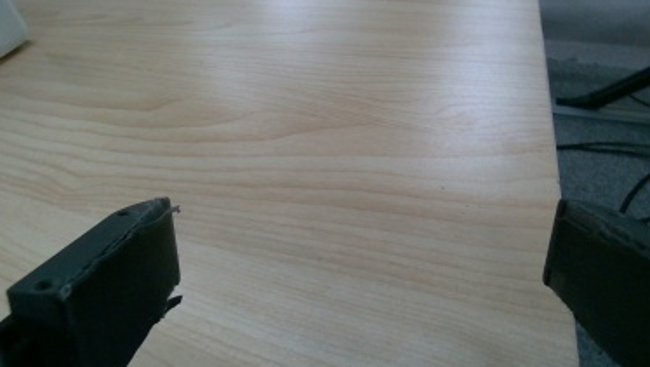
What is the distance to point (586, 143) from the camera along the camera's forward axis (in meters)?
1.067

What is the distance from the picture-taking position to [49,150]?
0.196m

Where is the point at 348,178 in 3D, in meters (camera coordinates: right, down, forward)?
(0.010, -0.002, 0.165)

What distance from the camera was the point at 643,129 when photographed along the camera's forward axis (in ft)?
3.556

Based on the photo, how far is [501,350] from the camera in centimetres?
11.1

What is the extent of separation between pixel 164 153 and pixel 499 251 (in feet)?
0.511

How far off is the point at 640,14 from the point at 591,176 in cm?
107.7

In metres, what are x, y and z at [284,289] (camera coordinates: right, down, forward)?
(-0.014, 0.037, 0.131)

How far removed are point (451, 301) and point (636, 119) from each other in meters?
1.356

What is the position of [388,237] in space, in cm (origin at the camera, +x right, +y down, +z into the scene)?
(2.4, 2.0, 14.2)

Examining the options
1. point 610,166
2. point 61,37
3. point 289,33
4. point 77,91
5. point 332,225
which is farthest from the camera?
point 610,166

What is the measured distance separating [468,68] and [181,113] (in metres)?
0.164

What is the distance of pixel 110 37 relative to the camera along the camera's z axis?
0.285m

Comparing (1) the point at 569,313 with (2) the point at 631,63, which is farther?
(2) the point at 631,63

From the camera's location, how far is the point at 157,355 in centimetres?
11.8

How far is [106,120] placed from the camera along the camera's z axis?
210 mm

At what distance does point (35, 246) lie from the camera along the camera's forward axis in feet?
0.501

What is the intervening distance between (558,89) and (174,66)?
4.441 feet

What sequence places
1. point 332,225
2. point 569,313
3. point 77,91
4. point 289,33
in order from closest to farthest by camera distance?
1. point 569,313
2. point 332,225
3. point 77,91
4. point 289,33

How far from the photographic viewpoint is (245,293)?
131 mm

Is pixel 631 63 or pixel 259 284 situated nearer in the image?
pixel 259 284

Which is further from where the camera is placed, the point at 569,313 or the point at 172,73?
the point at 172,73

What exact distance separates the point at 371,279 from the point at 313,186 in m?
0.050
